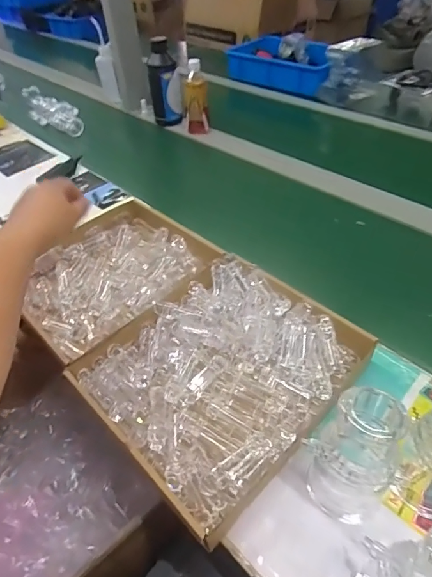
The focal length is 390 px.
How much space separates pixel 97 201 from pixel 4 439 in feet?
1.72

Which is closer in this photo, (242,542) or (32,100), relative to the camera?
(242,542)

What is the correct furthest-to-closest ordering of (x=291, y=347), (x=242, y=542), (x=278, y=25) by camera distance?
1. (x=278, y=25)
2. (x=291, y=347)
3. (x=242, y=542)

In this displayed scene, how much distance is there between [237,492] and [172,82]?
106.3 cm

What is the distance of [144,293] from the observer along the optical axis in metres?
0.62

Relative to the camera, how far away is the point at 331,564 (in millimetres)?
394

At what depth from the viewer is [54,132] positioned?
3.890 feet

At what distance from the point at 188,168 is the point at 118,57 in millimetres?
400

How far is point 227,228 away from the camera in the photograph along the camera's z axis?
112.9 cm

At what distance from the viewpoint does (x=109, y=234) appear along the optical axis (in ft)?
2.42

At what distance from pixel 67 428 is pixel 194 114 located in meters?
0.84

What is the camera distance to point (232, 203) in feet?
3.64

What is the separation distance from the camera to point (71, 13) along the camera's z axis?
76.40 inches

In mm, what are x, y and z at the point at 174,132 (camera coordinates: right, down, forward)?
(-124, -462, 1153)

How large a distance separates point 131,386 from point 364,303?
733 mm

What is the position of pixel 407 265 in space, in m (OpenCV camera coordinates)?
(0.468, -0.057, 0.953)

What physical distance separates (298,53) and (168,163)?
64.5 centimetres

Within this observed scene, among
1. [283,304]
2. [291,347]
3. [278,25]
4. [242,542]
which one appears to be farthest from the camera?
[278,25]

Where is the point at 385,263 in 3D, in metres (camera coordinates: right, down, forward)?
(0.425, -0.064, 0.981)

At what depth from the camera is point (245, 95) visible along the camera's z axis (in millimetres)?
1380

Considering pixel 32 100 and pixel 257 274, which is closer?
pixel 257 274

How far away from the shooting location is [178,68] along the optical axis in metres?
1.09
